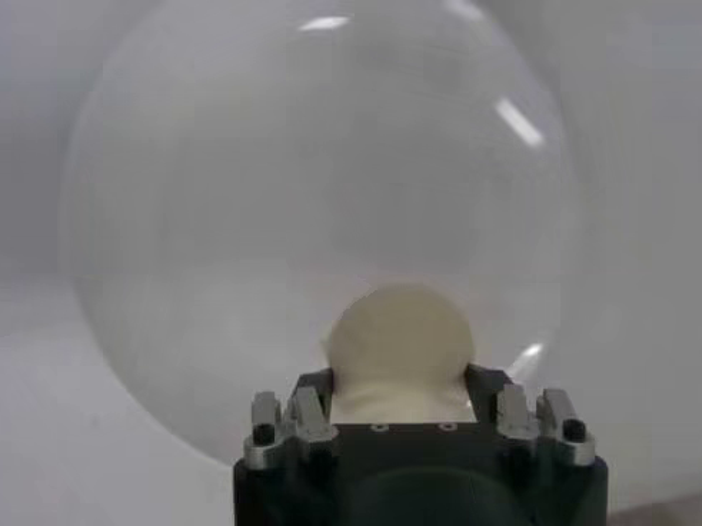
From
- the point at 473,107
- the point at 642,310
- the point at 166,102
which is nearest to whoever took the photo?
the point at 166,102

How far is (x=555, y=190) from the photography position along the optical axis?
1.057ft

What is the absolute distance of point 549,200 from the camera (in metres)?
0.323

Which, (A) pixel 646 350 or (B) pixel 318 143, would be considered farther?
(A) pixel 646 350

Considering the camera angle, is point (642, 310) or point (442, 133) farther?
point (642, 310)

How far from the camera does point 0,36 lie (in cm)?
26.4

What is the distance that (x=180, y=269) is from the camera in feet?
0.941

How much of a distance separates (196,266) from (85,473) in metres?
0.143

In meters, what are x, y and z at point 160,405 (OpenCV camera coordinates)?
(-0.112, 0.084, 0.284)

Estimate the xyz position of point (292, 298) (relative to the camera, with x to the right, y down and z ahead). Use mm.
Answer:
(-37, 22, 303)

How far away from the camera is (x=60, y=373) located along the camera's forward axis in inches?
11.18

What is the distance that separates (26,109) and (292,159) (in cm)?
14.6

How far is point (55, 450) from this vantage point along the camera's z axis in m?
0.287

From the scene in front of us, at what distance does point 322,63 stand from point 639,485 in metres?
0.417

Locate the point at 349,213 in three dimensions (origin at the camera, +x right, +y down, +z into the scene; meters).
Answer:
(0.000, -0.032, 0.306)

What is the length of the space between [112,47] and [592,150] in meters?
0.324

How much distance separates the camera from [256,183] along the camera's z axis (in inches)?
11.48

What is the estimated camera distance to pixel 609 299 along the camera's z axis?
35.6 cm

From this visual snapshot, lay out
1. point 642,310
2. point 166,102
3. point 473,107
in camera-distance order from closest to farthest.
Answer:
point 166,102 → point 473,107 → point 642,310

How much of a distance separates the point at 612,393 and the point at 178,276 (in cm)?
33.8

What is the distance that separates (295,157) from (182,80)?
0.075m

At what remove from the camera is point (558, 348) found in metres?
0.350

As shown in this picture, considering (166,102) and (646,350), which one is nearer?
(166,102)
